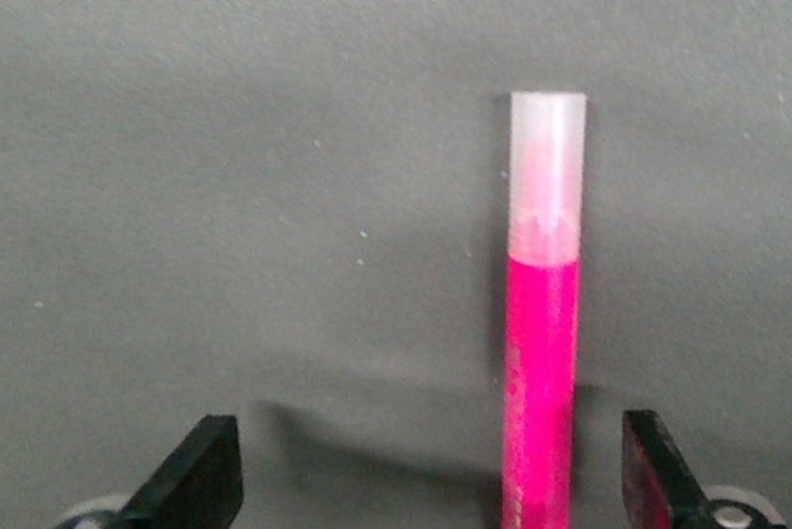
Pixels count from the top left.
Is moving up or moving down in the wrist cam view what aims the gripper at the pink marker at <543, 355>?
up

How far sideways must you move the gripper to be aligned with the pink marker at <543, 355>, in centimeters? Just the number. Use signs: + is right.
+2.5

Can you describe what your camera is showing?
A bright pink marker-like object with a translucent whitish cap lies on a dark grey surface, between two black gripper fingers at the bottom corners.

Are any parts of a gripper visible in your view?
Yes, two black gripper fingers are visible at the bottom.

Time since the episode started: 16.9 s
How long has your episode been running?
16.9 seconds

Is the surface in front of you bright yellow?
No, it's dark grey.

